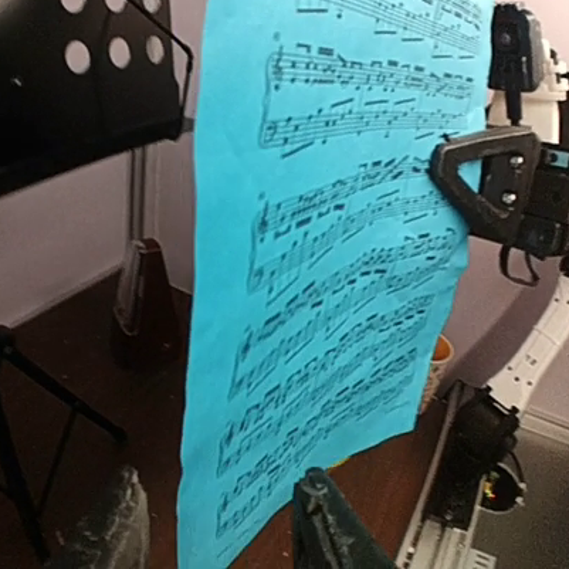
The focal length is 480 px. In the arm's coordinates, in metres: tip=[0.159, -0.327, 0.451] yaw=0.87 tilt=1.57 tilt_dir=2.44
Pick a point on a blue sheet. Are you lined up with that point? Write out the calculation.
Blue sheet: pixel (346, 40)
Spot straight below the gripper: below the picture
Error right in the picture ≈ 0.029 m
Error up in the picture ≈ 0.080 m
Picture right, in the arm's axes = (cos(yaw), sin(yaw)) = (cos(0.87), sin(0.87)) = (0.645, 0.764)
Picture up, in the arm's axes = (-sin(yaw), cos(yaw)) = (-0.764, 0.645)
Move = error right × picture right + error up × picture up = 0.029 × (0.645, 0.764) + 0.080 × (-0.764, 0.645) = (-0.042, 0.074) m
Target = tip + move = (0.159, -0.327) + (-0.042, 0.074) = (0.117, -0.253) m
Distance to move = √((-0.042)² + 0.074²) = 0.085 m
Lined up (within 0.02 m)? 0.085 ≥ 0.02, so no
